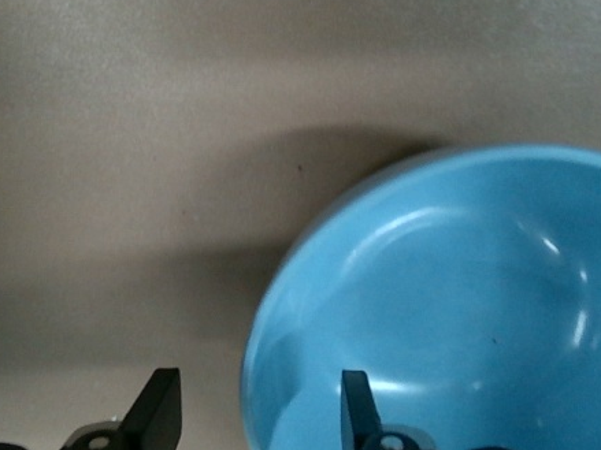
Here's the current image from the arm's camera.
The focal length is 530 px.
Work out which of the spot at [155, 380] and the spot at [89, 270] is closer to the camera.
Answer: spot at [155, 380]
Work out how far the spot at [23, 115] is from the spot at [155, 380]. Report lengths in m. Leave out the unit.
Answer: 0.090
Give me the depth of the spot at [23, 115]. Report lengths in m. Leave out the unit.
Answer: 0.160
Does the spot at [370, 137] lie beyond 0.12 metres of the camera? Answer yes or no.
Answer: Yes
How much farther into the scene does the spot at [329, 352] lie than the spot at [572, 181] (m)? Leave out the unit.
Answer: 0.030
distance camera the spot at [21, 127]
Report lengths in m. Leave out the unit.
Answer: 0.161
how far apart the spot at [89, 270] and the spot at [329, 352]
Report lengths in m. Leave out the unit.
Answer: 0.087
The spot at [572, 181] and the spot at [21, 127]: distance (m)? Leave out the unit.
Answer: 0.166
